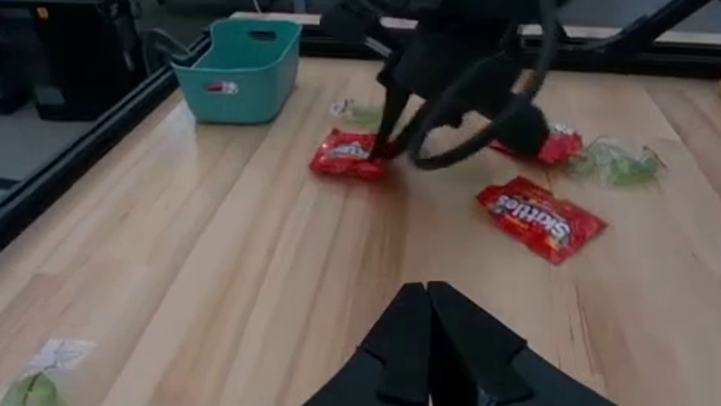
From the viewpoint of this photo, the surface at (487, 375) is 2.5in away.
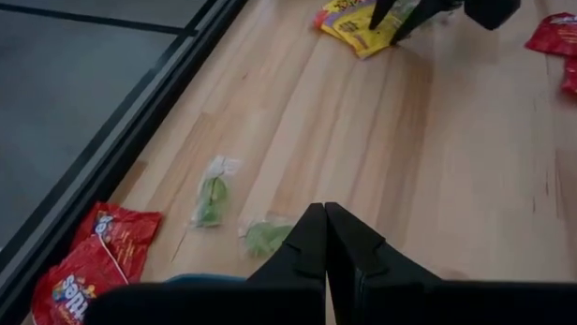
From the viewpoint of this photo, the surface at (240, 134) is 12.5in away.
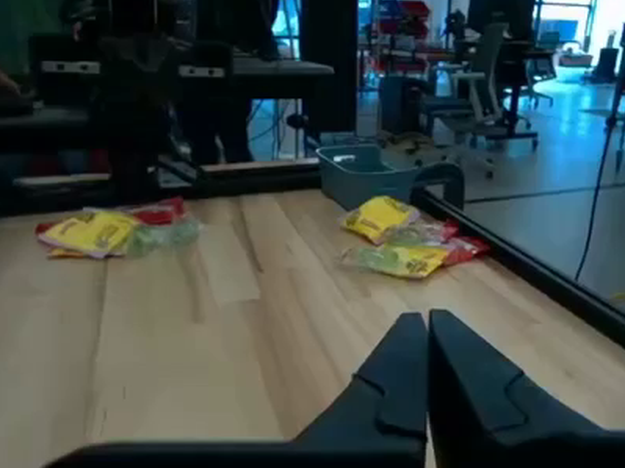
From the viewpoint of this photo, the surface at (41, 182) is 30.1in away.
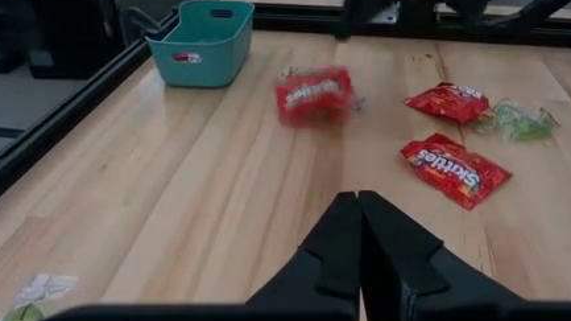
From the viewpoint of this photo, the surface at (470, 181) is 13.6in away.
